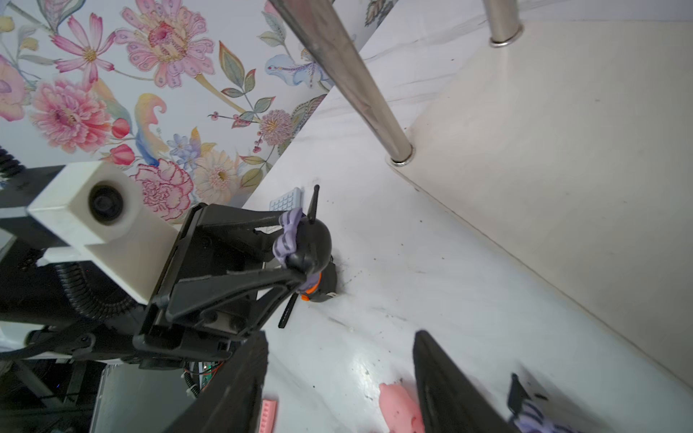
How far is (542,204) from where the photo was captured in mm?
181

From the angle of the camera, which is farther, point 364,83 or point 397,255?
point 397,255

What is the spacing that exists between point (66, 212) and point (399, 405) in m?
0.27

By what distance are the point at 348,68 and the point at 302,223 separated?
0.13 meters

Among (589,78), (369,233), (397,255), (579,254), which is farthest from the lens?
(369,233)

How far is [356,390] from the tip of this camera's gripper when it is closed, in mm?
228

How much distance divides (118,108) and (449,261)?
2.077 ft

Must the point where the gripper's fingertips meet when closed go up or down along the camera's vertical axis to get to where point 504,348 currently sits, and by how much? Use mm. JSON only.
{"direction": "down", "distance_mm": 67}

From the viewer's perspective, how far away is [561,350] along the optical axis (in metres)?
0.19

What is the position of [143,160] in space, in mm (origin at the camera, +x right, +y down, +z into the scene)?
(-426, -90, 533)

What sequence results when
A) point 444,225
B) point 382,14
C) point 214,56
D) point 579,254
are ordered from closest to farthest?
point 579,254
point 444,225
point 214,56
point 382,14

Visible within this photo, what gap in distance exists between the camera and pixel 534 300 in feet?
0.69

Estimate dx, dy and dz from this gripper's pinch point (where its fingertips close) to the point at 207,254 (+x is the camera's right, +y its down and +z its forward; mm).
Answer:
(-95, -15, 85)

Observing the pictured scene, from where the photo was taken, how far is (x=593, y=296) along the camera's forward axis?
147mm

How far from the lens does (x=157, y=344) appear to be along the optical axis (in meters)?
0.15

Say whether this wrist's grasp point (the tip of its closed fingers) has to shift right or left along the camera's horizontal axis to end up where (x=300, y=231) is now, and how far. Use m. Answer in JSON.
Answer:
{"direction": "left", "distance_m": 0.021}

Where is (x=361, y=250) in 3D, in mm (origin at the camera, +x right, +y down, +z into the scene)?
(33, 61, 343)

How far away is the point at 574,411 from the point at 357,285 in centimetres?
21.0

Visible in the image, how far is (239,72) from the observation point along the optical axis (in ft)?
1.76

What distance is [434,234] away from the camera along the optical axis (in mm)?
288

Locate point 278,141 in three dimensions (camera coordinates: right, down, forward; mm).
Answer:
(-157, -156, 651)

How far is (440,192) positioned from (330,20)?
0.17m

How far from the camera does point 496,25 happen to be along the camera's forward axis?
9.97 inches

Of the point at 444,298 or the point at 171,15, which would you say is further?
the point at 171,15

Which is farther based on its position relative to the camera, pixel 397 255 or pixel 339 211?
pixel 339 211

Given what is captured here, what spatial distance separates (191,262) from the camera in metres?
0.17

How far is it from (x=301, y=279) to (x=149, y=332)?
0.328 feet
